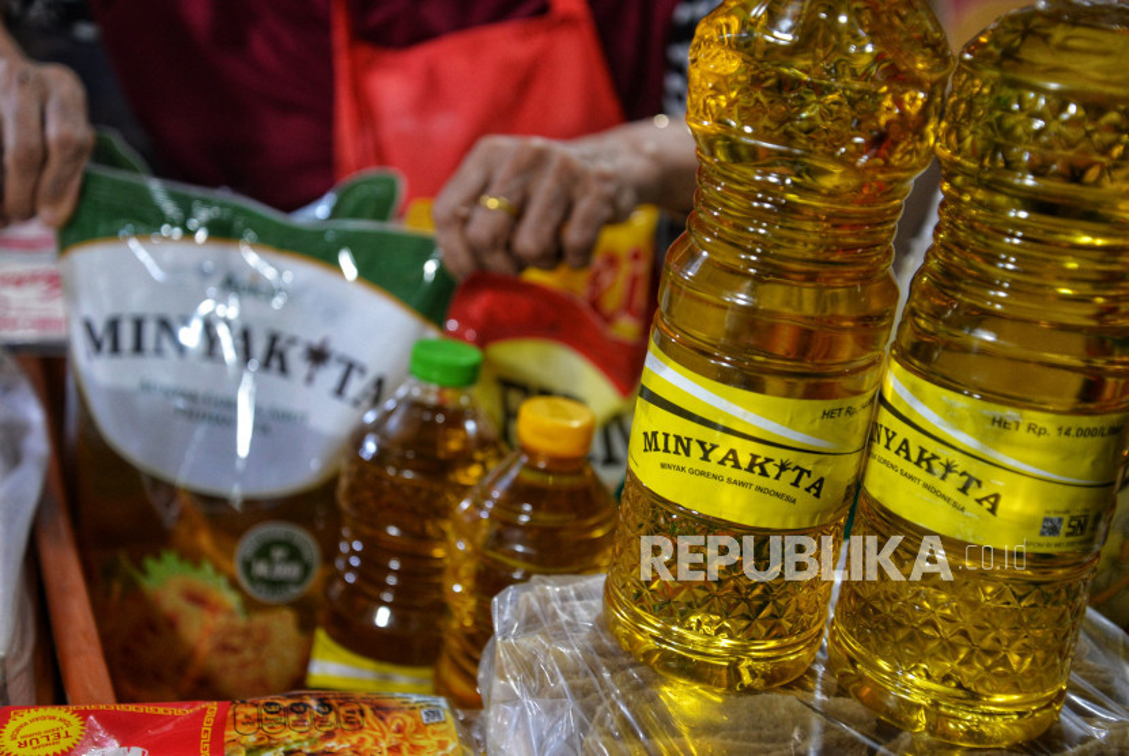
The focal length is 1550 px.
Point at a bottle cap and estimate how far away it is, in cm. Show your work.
Location: (555, 426)
Endpoints: (517, 419), (593, 433)
Span in the image = √((593 - 517)² + (433 - 419)²) = 77 px
True span ≈ 3.1 cm
Distance = focal length · true span / span in the image = 1550 · 3.1 / 77 = 62.4 cm
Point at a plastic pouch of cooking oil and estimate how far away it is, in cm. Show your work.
Location: (223, 414)
Endpoints: (178, 699), (256, 205)
Span in the image = √((256 - 178)² + (699 - 205)²) = 500 px
True span ≈ 25.3 cm
Distance = focal length · true span / span in the image = 1550 · 25.3 / 500 = 78.4 cm
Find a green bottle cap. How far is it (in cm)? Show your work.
Location: (445, 362)
Endpoints: (412, 358), (480, 366)
Span in the image = √((480 - 412)² + (366 - 358)²) = 68 px
True span ≈ 3.0 cm
Distance = focal length · true span / span in the image = 1550 · 3.0 / 68 = 68.4 cm
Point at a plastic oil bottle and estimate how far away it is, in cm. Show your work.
Location: (401, 524)
Endpoints: (358, 687), (453, 339)
Span in the image = √((453 - 358)² + (687 - 339)²) = 361 px
True span ≈ 17.3 cm
Distance = focal length · true span / span in the image = 1550 · 17.3 / 361 = 74.3 cm
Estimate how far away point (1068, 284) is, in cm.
50.5
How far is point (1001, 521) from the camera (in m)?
0.509
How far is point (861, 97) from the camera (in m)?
0.508
